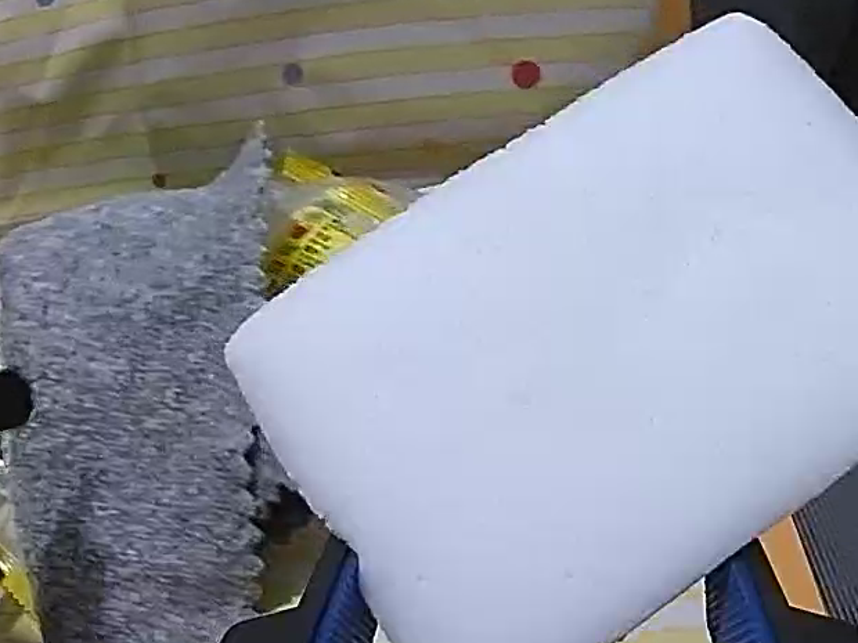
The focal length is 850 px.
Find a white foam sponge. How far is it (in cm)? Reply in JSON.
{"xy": [633, 336], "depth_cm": 11.8}
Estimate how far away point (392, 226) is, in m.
0.13
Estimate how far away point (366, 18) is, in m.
0.41
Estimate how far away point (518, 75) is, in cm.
43.2
